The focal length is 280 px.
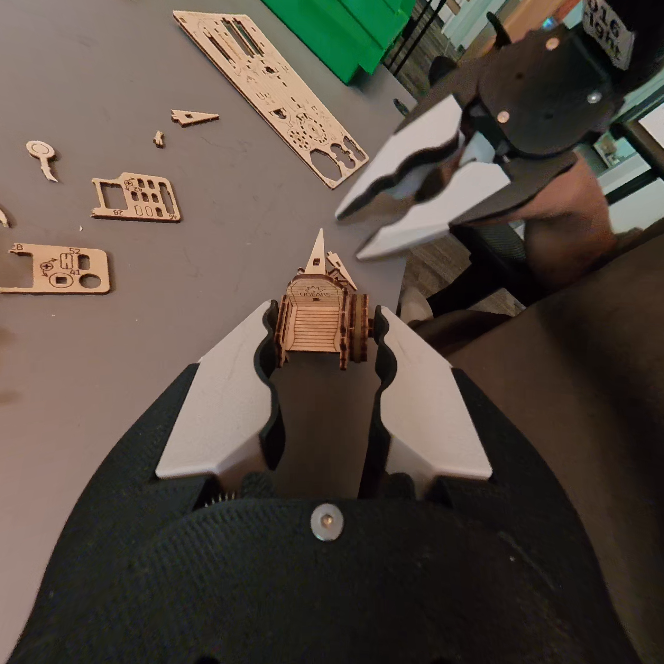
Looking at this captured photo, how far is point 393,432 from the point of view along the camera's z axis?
7.1cm

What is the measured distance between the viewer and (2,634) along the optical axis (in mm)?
80

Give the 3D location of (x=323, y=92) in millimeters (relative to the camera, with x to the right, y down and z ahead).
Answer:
(-9, -255, 297)

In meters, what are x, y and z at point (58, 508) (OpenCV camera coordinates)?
(-0.092, 0.060, 0.094)

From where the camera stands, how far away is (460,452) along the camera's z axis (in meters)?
0.066

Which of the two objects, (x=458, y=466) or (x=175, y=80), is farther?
(x=175, y=80)

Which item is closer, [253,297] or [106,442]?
[106,442]

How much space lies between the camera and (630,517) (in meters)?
0.137

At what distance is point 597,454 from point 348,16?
17.00 inches

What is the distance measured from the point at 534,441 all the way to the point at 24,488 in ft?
0.805

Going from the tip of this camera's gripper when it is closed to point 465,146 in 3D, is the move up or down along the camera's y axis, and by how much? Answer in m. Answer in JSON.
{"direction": "up", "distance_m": 0.118}

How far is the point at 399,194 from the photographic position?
231mm

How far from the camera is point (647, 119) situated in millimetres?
494

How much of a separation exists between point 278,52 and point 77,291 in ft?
0.975

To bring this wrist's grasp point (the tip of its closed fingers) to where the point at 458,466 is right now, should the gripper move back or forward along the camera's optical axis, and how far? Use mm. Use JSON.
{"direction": "back", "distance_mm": 89}

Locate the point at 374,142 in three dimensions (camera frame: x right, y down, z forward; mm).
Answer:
(48, -216, 318)

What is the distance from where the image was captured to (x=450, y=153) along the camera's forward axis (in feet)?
0.619

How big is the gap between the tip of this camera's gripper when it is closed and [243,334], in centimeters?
5.9

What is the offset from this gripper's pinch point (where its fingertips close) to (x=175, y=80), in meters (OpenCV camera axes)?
(-0.108, -0.159, 0.039)

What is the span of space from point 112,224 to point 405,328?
148 millimetres

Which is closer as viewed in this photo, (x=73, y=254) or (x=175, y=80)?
(x=73, y=254)

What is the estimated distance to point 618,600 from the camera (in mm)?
127

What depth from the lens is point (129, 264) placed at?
13.4 centimetres

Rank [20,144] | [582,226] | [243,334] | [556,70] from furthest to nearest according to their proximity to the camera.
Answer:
[582,226] > [556,70] > [20,144] > [243,334]

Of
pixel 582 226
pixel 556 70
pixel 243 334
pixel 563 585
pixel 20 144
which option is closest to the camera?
pixel 563 585

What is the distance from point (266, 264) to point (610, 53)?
8.23 inches

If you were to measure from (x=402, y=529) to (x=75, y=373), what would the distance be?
129 millimetres
